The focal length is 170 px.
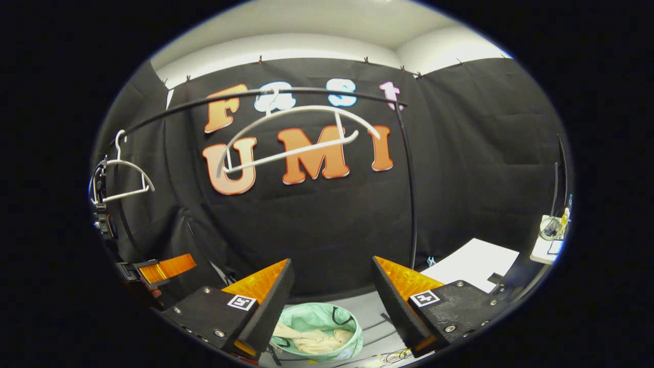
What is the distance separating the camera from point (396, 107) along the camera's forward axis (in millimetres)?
477

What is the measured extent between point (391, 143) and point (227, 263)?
143.5 cm

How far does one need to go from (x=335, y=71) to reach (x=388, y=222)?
1.272 meters

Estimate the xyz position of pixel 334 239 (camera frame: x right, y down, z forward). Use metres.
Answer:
(0.043, 0.358, 0.940)

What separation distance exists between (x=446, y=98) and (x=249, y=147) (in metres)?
1.607

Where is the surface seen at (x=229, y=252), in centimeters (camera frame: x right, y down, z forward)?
(-63.1, 46.8, 82.9)

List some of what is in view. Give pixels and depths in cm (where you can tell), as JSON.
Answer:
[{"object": "black rail", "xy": [316, 91], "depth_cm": 34.6}, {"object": "bare white hanger", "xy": [296, 135]}, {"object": "mint-green laundry hamper", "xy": [352, 327]}, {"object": "cream clothes", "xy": [317, 341]}]

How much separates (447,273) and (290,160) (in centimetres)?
122.7

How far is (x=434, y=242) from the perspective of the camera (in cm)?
115.8

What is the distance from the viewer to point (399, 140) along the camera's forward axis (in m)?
1.027

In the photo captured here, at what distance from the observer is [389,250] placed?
1045mm

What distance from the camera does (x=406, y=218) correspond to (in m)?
1.057

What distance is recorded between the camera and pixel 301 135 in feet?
2.847

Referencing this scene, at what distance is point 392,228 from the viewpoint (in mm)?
1030

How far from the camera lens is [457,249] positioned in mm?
1099

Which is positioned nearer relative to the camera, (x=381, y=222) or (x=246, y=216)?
(x=246, y=216)

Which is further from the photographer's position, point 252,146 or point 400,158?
point 400,158
